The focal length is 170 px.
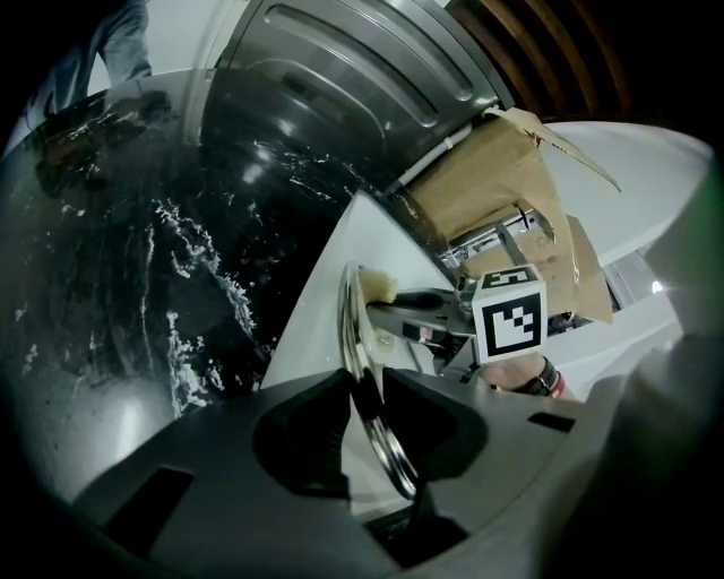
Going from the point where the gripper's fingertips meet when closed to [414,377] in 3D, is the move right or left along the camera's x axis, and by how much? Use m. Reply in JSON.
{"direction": "right", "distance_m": 0.019}

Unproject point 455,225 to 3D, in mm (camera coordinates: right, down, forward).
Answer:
(191, -129, 318)

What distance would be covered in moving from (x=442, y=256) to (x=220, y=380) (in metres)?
0.317

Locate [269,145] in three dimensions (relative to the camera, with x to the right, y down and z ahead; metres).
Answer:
(-0.072, -0.110, 0.099)

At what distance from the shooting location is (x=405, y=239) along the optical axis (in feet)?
0.818

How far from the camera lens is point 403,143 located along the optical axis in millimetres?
305

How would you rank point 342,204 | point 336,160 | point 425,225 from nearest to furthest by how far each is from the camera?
1. point 342,204
2. point 336,160
3. point 425,225

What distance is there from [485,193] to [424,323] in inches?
10.93

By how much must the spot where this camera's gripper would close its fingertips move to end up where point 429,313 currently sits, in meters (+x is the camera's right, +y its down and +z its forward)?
(0.063, -0.025, 0.065)

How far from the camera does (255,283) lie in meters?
0.067

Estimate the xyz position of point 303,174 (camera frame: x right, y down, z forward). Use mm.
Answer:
(-45, -87, 113)

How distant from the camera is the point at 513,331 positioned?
0.111m

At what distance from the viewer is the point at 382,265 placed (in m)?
0.295

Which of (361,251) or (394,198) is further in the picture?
(361,251)

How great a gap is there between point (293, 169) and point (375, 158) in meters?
0.199

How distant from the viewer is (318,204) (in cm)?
11.2

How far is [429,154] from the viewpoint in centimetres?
32.6

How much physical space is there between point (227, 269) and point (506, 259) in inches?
18.15

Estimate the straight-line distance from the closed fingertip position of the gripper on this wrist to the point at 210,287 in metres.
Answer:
0.103

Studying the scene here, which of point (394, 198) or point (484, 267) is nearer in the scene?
point (394, 198)

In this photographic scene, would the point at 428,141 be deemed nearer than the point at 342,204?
No

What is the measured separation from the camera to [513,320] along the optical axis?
0.110m

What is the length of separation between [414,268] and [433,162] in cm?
28.8

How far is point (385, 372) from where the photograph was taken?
93 millimetres

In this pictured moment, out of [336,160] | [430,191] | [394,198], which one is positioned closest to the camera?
[336,160]

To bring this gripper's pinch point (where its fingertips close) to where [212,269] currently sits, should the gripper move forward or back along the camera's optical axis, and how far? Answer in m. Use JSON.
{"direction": "back", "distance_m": 0.054}

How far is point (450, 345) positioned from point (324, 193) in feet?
0.580
